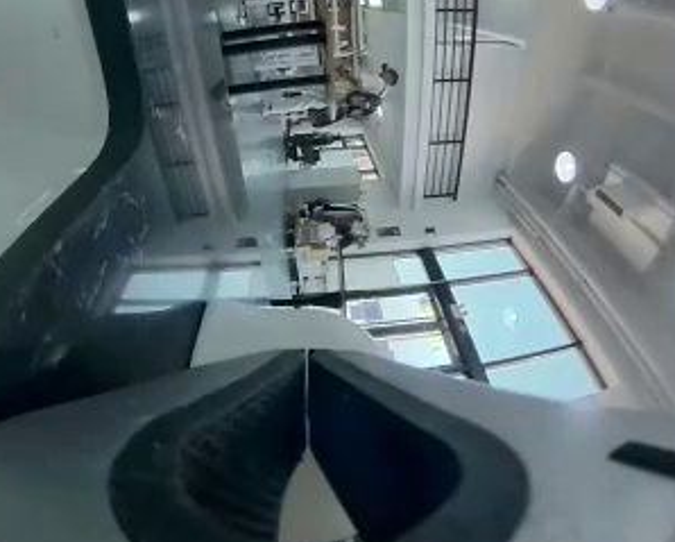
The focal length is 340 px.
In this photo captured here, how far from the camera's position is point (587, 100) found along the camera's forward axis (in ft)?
15.418

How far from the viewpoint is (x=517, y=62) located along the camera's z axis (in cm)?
508.2

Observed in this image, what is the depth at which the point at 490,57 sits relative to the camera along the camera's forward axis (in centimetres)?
502.3

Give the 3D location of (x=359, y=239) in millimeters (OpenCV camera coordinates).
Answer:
(377, -538, 5940)

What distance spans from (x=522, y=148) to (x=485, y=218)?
169.1 centimetres

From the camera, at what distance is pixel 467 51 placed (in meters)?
4.915

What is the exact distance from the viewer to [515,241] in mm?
5903

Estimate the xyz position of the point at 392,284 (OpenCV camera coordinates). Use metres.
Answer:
(0.913, 0.235, 5.751)

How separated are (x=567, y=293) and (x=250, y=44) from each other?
17.507 feet

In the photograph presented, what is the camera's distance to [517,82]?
5.324 metres

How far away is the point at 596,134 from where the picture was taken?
468.0cm

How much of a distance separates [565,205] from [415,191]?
106.97 inches

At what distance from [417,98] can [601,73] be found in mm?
3159

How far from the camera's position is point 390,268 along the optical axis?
5.951 metres

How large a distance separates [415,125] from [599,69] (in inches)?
130.33

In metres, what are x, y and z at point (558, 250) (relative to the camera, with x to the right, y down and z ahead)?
(3.553, -0.178, 5.146)

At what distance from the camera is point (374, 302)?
5.613m
